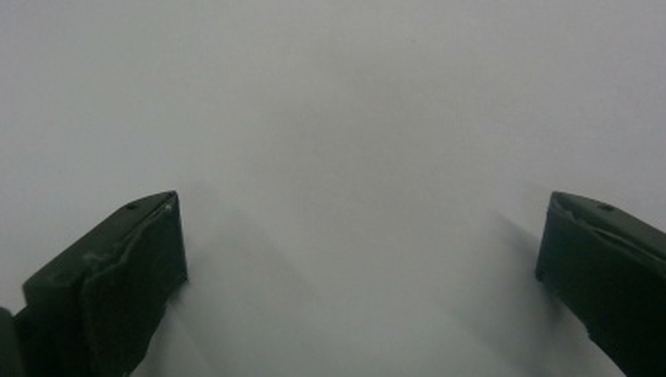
Would you say the surface at (357, 32) lies more than 10 centimeters from where the camera is? Write 1 for yes and 0 for no. -> 1
How far is the surface at (82, 153) from where the picture was taken? Tell me briefly. -> It's about 12.2 centimeters away.
what is distance of the surface at (513, 82) to the camera
Tell me briefly. -> Estimated at 13.6 centimeters.
Tell me how far into the scene the surface at (317, 102) sits, measured from the camera. Tell me briefly. -> It's 13.3 centimeters away.
which one is more distant the surface at (182, 303) or the surface at (526, 22)
Tell me briefly. -> Probably the surface at (526, 22).
In this picture, how far from the camera is the surface at (36, 287)? Tell me briefly. -> Depth: 5.5 centimeters.
Work out how far the surface at (357, 32) is from the surface at (317, 102). Tell me briefly. -> Estimated: 3.4 centimeters.
